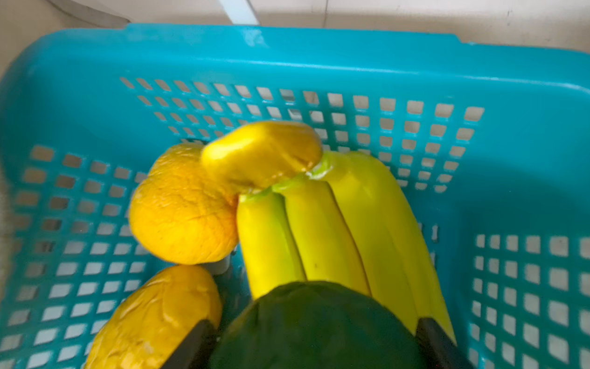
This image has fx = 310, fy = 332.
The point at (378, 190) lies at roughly 15 centimetres from the camera.
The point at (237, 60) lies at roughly 12 centimetres from the camera.
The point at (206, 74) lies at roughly 13 centimetres from the camera.
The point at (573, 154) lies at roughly 10 centimetres from the camera.
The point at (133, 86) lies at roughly 16 centimetres from the camera.
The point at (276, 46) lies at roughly 12 centimetres from the camera.
